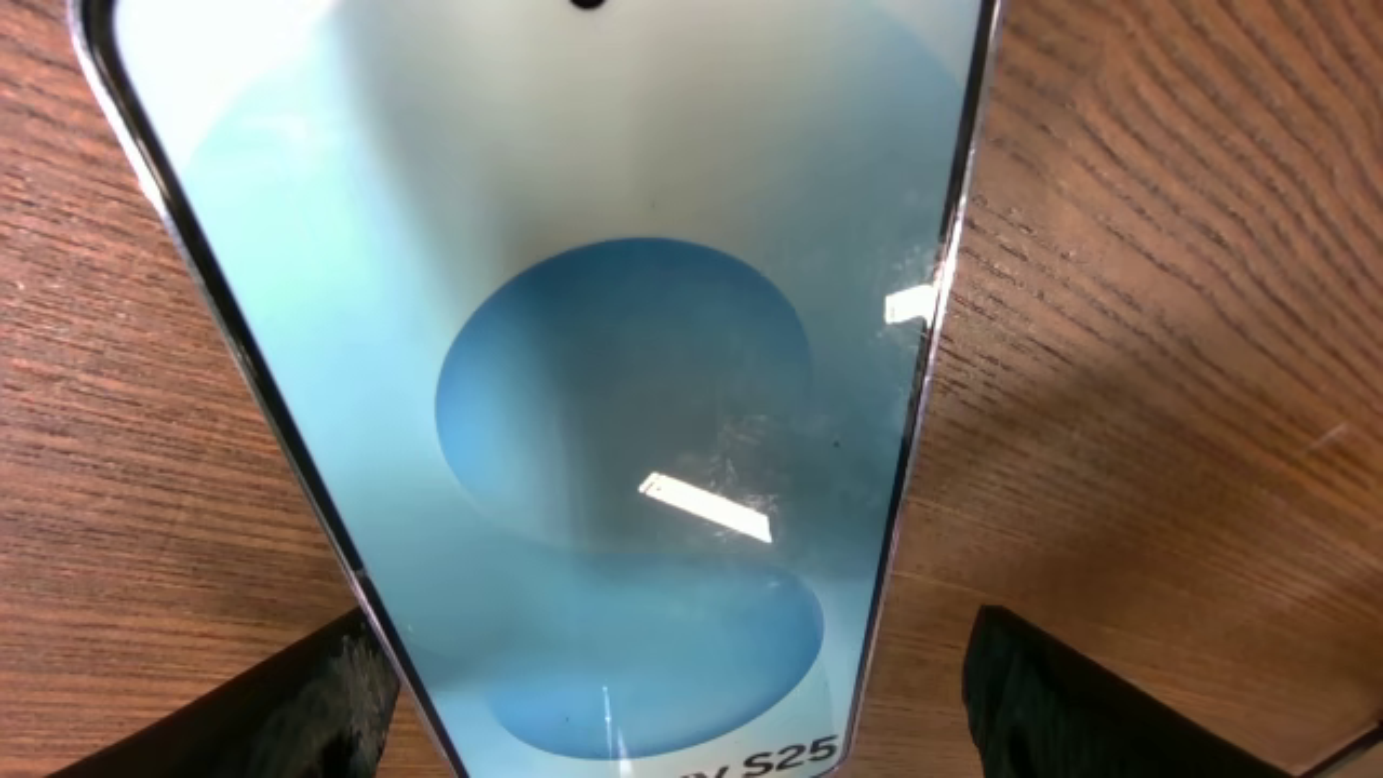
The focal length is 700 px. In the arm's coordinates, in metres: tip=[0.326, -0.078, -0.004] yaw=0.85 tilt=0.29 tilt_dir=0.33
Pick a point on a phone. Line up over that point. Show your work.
Phone: pixel (565, 223)
Where the gripper would land: (675, 604)
Gap right in the picture ≈ -0.010 m
Gap up in the picture ≈ 0.057 m
Picture right, in the arm's axes = (cos(yaw), sin(yaw)) = (cos(0.85), sin(0.85)) = (0.660, 0.751)
Picture up, in the arm's axes = (-sin(yaw), cos(yaw)) = (-0.751, 0.660)
Move = gap right * picture right + gap up * picture up = -0.010 * (0.660, 0.751) + 0.057 * (-0.751, 0.660) = (-0.049, 0.030) m
New position = tip + move = (0.326, -0.078) + (-0.049, 0.030) = (0.277, -0.048) m
Length of the move = sqrt((-0.049)^2 + 0.030^2) = 0.057 m
Lined up already (within 0.02 m)? 0.057 >= 0.02, so no
